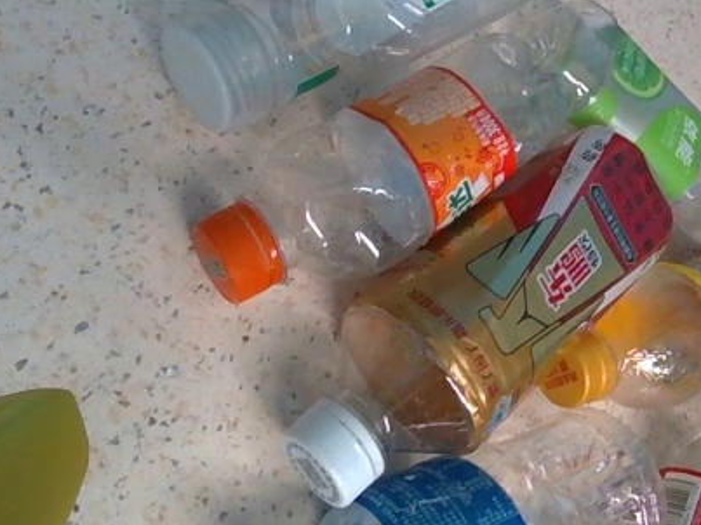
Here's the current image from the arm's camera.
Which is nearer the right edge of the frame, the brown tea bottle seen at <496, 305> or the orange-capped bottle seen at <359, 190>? the brown tea bottle
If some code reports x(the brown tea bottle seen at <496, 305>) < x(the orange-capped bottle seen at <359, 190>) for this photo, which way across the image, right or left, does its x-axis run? left
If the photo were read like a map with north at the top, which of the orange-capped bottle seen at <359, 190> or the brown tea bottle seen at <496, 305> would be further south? the brown tea bottle
